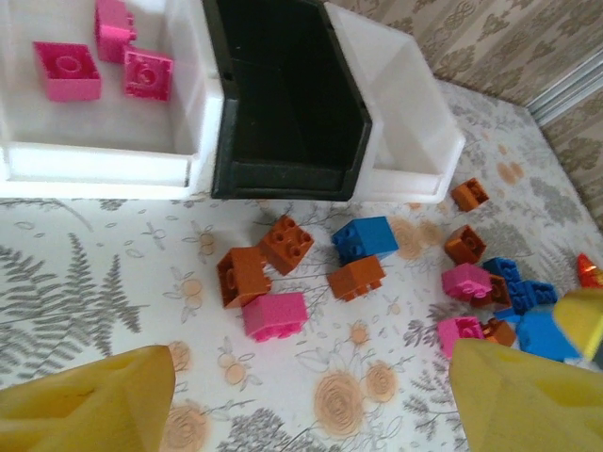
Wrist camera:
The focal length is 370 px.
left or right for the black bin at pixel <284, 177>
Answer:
Left.
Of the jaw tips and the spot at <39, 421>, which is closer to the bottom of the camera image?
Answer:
The spot at <39, 421>.
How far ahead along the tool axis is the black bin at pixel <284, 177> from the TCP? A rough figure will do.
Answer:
19 centimetres.
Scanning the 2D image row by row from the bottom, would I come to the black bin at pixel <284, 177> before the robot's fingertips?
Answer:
No.
